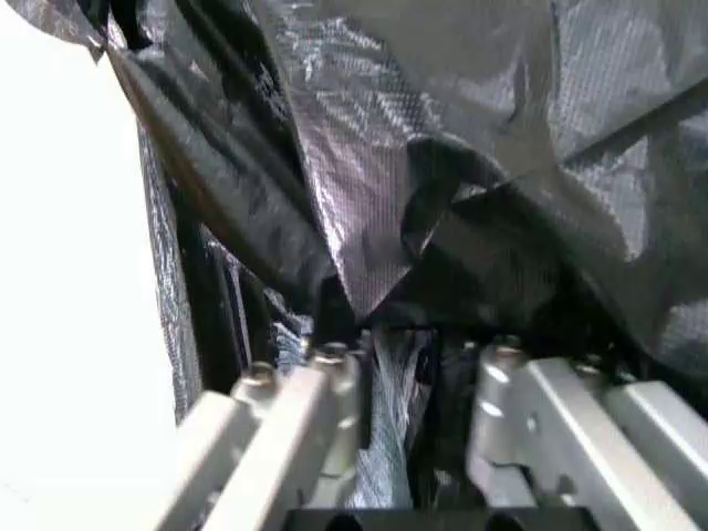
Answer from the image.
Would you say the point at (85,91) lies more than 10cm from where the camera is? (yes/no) Yes.
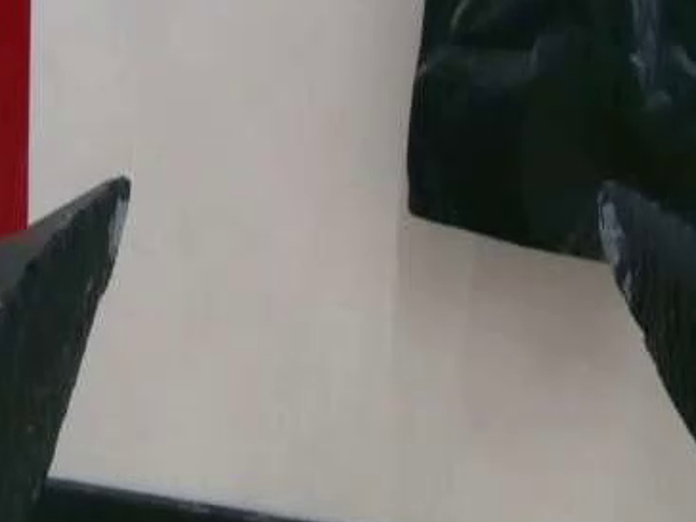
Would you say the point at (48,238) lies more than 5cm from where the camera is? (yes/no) Yes.
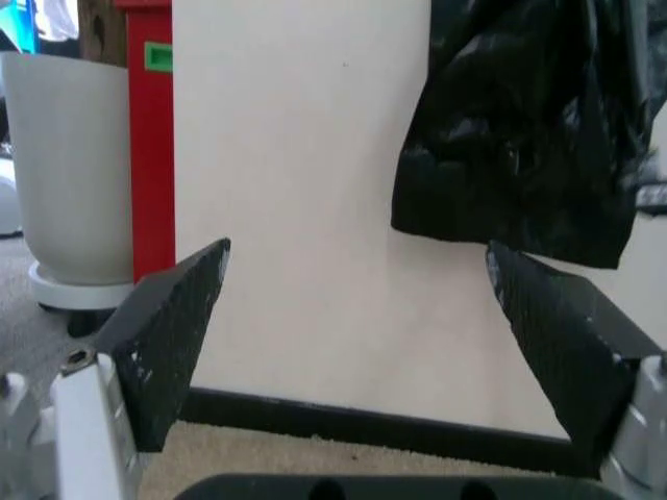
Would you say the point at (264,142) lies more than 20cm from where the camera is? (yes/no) Yes.
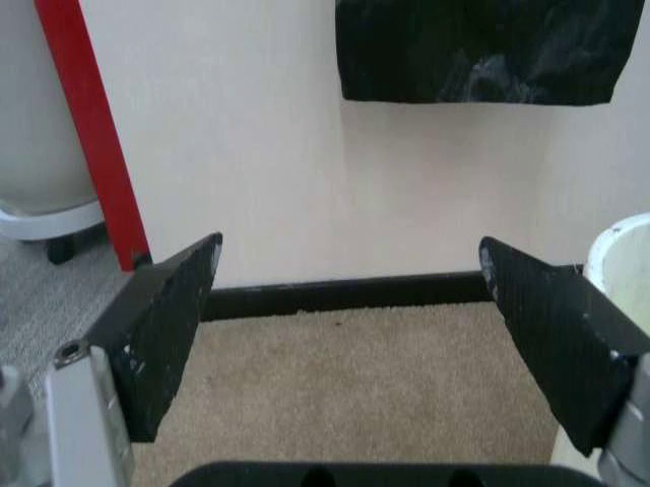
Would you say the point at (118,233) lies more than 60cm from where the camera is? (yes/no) Yes.
